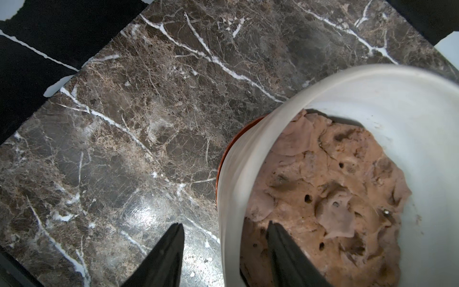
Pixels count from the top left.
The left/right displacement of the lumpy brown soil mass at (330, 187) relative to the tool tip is 3.8 inches right.
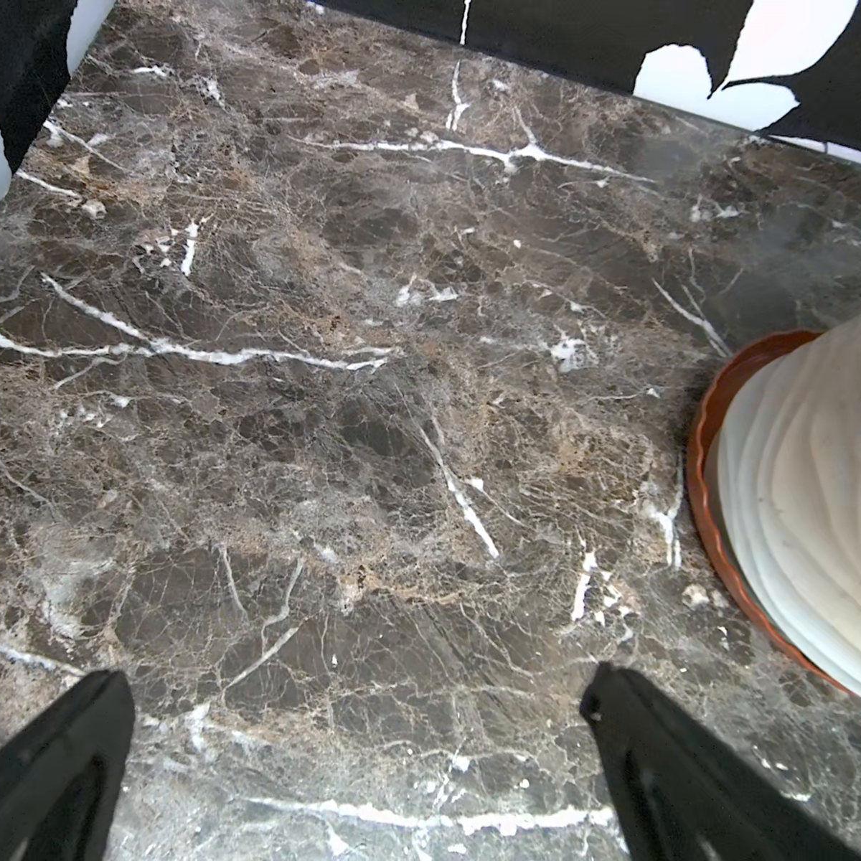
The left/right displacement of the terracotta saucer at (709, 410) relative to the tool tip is 8.6 inches right.
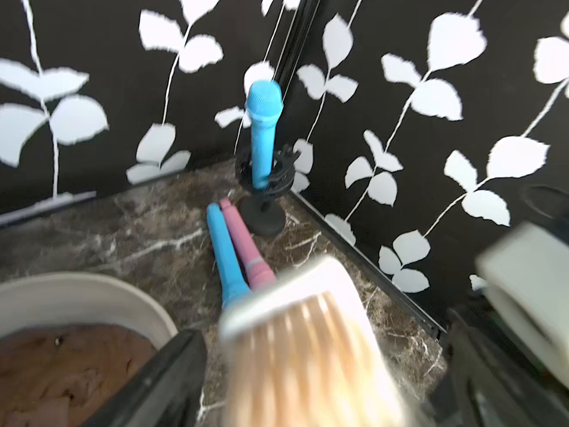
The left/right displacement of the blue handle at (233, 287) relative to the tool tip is 5.9 inches left.
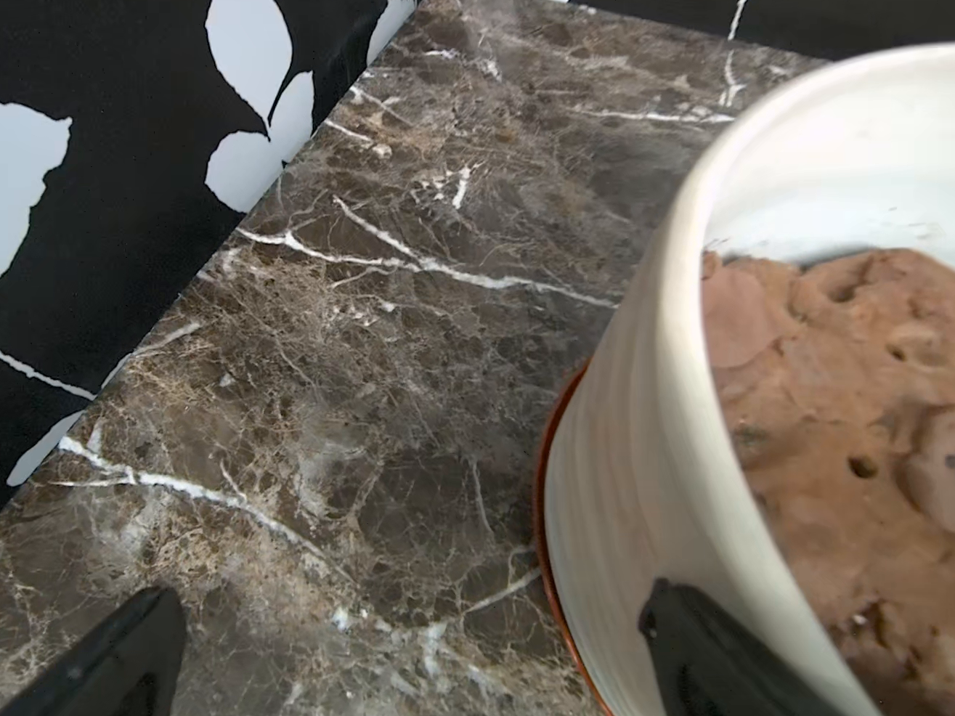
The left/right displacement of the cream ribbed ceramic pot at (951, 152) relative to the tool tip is 6.6 inches right.
